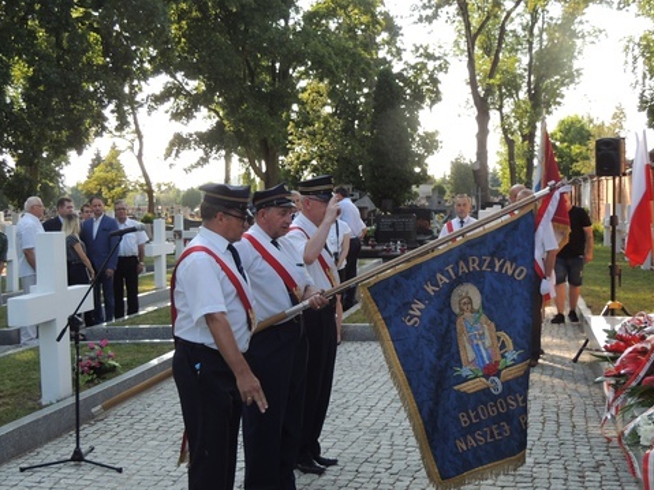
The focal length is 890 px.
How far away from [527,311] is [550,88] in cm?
4293

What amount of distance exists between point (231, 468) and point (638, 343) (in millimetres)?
3892

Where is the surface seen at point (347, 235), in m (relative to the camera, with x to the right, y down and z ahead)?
(0.28, -0.13, 12.22)

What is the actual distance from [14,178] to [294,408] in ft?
66.8

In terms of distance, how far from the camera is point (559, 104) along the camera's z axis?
49340 mm

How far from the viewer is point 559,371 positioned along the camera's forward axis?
1030cm

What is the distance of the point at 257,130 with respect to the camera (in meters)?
38.5

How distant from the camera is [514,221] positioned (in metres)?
5.59

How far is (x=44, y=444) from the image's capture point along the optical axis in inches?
306

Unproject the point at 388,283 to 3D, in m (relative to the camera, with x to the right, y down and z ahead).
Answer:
(0.38, 0.23, 5.47)

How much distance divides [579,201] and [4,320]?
40.4 m

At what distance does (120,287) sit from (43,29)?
11.9 metres

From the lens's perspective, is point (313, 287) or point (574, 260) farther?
point (574, 260)

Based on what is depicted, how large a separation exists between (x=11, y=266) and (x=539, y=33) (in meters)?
33.4

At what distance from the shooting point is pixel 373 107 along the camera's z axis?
52222 mm

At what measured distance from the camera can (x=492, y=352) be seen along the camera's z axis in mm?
5491

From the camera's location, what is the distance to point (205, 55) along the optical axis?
1469 inches

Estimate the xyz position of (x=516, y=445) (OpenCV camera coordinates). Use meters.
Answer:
(1.17, 1.24, 5.53)

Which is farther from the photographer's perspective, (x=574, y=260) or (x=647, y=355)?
(x=574, y=260)

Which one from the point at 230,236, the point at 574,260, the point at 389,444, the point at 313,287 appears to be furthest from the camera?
the point at 574,260

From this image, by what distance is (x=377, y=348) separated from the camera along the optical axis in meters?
12.6

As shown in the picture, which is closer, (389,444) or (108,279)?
(389,444)

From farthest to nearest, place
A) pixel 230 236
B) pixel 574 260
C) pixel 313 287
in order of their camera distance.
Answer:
pixel 574 260
pixel 313 287
pixel 230 236
